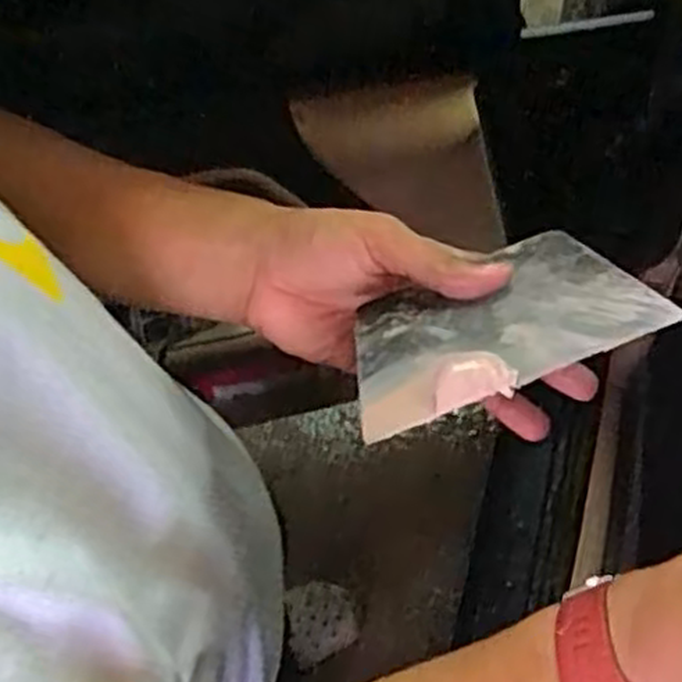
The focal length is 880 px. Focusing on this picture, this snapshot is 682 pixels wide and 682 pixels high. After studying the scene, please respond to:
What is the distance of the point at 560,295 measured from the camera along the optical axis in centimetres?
40.7

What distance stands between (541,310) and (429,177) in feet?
0.941

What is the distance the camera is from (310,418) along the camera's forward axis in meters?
1.577

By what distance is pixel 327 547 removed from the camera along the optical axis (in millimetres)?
1581

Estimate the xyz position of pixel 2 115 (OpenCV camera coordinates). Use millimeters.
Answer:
(-176, -118, 475)

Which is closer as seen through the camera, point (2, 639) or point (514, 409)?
point (2, 639)

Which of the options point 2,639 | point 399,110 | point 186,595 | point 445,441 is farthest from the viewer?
point 445,441

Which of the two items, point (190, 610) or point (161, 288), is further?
point (161, 288)

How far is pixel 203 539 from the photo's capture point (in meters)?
0.434

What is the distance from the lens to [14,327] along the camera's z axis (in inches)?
13.07

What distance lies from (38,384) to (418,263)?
0.584ft

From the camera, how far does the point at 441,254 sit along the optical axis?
0.422m

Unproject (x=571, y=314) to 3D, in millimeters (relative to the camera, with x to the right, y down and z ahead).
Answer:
(105, -12, 393)

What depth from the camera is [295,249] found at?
1.434 ft

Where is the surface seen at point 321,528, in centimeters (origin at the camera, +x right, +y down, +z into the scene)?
(-3.2, 33.2, 159.1)

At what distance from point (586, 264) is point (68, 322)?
235 millimetres

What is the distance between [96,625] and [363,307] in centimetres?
19.0

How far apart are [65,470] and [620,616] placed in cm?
21.6

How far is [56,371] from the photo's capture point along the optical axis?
352mm

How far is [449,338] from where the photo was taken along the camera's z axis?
0.407 metres

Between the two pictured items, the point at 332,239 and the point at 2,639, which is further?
the point at 332,239

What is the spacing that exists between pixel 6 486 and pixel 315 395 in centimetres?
75.0

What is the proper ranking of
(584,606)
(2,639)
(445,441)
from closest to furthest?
(2,639) < (584,606) < (445,441)
